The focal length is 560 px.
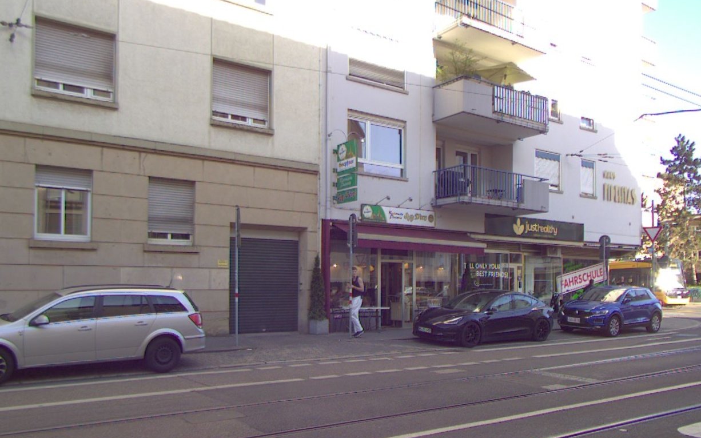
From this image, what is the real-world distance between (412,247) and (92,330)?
12.1 m

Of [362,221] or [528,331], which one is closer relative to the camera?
[528,331]

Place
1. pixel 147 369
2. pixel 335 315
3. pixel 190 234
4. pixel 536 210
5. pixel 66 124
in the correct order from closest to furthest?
pixel 147 369, pixel 66 124, pixel 190 234, pixel 335 315, pixel 536 210

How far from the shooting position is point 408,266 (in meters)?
19.2

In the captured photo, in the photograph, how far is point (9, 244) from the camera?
12.2 m

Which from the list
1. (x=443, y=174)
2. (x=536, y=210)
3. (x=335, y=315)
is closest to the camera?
(x=335, y=315)

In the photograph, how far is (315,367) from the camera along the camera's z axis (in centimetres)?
992

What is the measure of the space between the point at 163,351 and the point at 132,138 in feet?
19.3

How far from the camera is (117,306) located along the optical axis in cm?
984

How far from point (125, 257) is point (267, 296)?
4.13 meters

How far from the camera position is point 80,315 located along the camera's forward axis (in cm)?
934

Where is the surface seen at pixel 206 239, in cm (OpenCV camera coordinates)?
(-379, 51, 1472)

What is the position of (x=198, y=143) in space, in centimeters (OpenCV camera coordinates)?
(-394, -184, 1468)

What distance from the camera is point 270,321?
52.6ft

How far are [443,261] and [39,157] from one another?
13263 millimetres

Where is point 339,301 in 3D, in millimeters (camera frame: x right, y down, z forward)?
(-358, 2508, 17646)

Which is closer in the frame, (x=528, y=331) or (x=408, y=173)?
(x=528, y=331)

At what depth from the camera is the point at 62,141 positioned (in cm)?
1298

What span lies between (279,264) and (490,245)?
9373 mm

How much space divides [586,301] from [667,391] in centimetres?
1090

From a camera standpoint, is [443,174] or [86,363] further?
[443,174]

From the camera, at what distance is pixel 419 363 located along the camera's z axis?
10008mm

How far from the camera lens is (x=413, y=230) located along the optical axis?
721 inches
